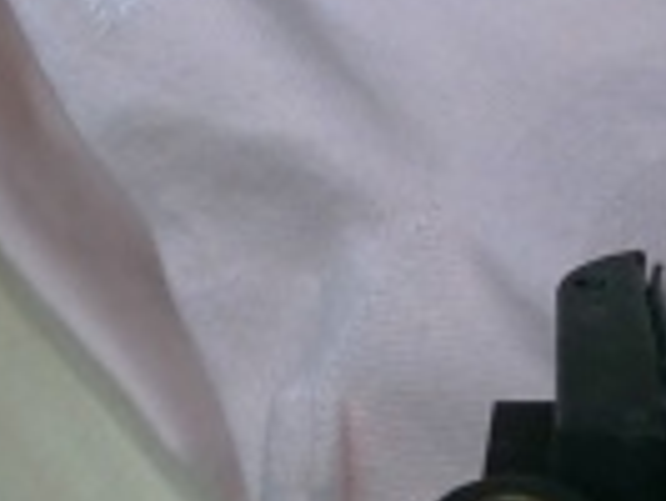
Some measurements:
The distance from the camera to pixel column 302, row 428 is 10.7 cm.
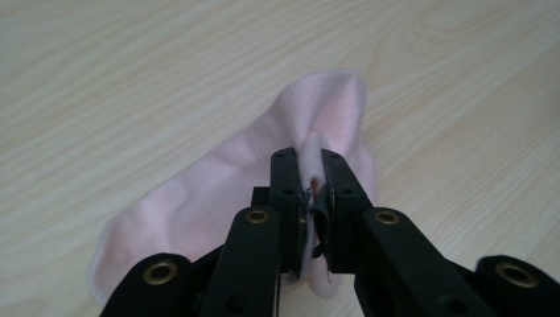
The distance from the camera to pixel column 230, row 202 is 14.2 cm.
